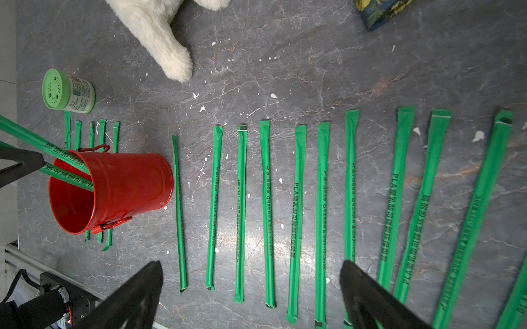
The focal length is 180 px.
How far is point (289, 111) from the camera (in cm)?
23.6
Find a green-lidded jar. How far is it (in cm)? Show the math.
Location: (68, 93)
Edge pixels: (62, 109), (74, 77)
Size in pixels = sqrt((74 - 62)**2 + (109 - 77)**2) = 34 px
True size ~ 6.0 cm
Depth = focal length * true size / size in pixels = 180 * 6.0 / 34 = 31.8 cm
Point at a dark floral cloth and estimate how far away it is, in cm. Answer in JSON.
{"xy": [372, 16], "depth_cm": 18.9}
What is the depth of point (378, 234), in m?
0.21
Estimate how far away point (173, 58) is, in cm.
26.0
